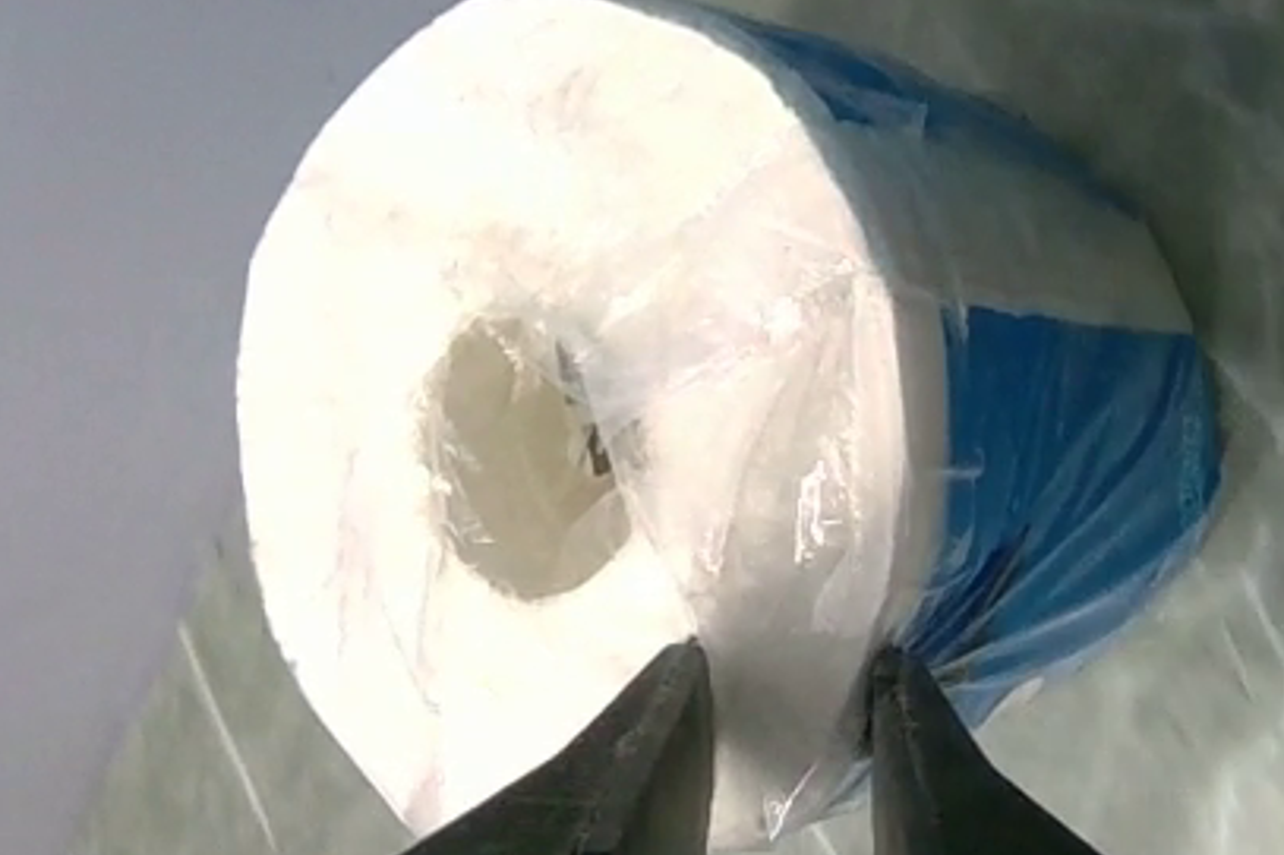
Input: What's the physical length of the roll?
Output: Around 0.142 metres
